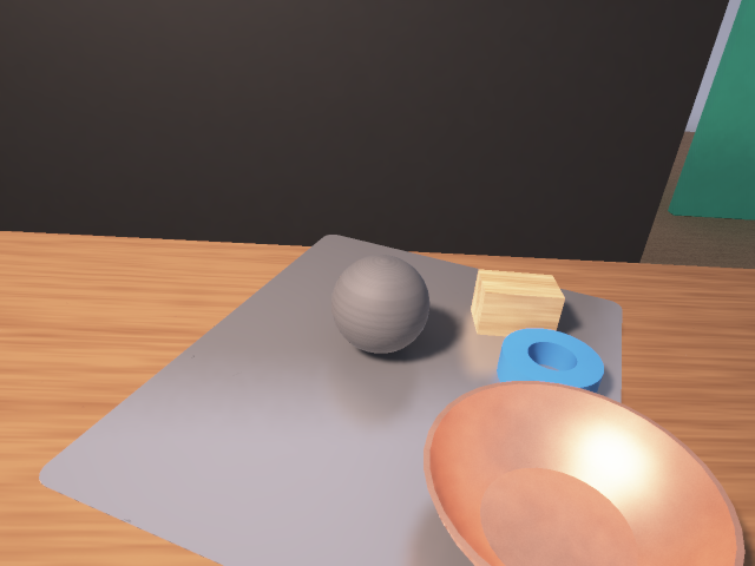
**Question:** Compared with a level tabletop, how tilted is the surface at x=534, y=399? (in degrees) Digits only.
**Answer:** 62

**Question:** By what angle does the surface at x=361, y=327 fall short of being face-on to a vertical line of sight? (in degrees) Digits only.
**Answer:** 90

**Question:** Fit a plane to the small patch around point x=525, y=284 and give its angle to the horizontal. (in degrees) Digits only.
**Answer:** 0

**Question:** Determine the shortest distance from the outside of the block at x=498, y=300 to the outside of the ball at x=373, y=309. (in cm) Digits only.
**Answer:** 5

